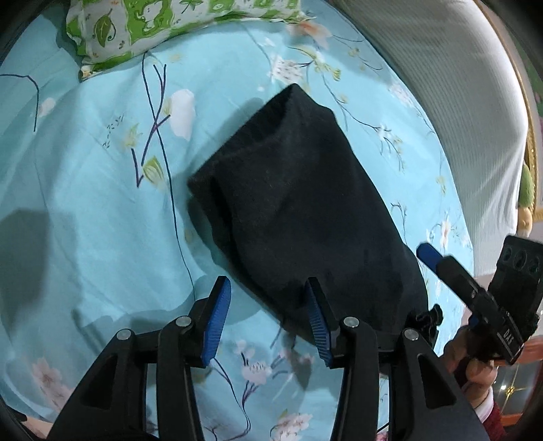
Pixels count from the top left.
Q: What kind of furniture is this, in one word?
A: Bed
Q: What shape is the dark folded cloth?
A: Long and roughly rectangular
Q: How far are pixel x=141, y=282 and the blue floral sheet at x=102, y=204 from each other (mm)? Tell me briefly.
A: About 59 mm.
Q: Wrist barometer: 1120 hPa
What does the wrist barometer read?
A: The wrist barometer reads 1120 hPa.
Q: Give the depth of pixel x=314, y=401 relative to the camera. Report lengths in mm. Tell me briefly.
A: 175 mm or so.
Q: Can you tell how far the blue floral sheet at x=102, y=204 is from the camera (mm)? Answer in a sentence.
A: I'd say 106 mm.
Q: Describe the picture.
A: Black grippers with blue tips are near a folded dark cloth on a light blue floral sheet, with a green patterned fabric item at the top left and part of a hand at the right.
Q: Pixel x=270, y=378 or pixel x=435, y=130, farther from camera? Answer in a sentence.
A: Pixel x=435, y=130 is the farther one.
